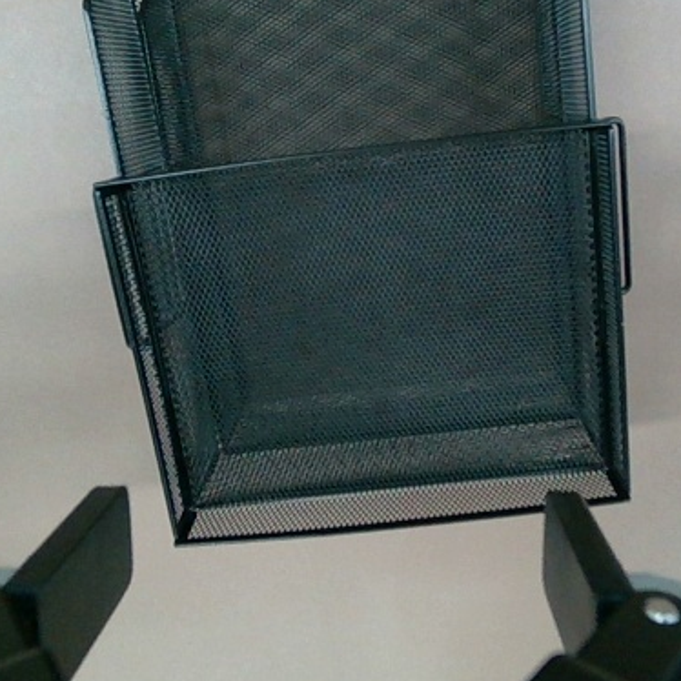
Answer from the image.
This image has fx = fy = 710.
depth to the basket seen at (368, 304): 50 centimetres.
